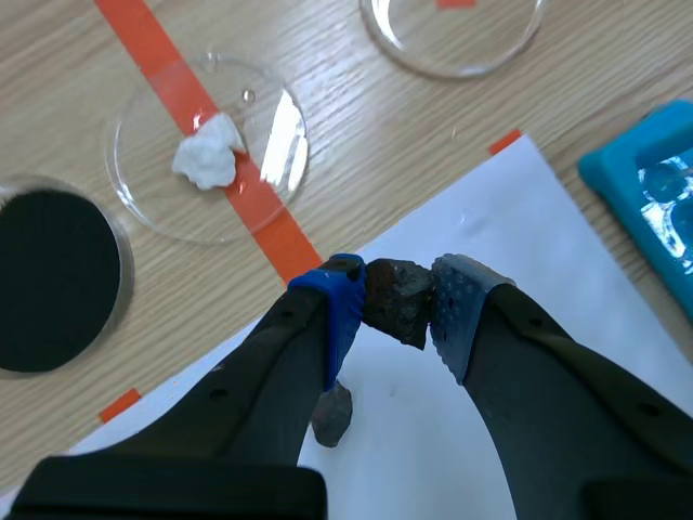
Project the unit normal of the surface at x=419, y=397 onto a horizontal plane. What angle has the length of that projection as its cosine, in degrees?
90
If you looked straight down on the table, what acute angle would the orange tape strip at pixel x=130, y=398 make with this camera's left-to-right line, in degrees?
38
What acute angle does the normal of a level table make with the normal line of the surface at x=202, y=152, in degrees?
12
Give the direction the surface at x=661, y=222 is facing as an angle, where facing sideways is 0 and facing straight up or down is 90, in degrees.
84
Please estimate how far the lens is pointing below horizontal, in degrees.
83
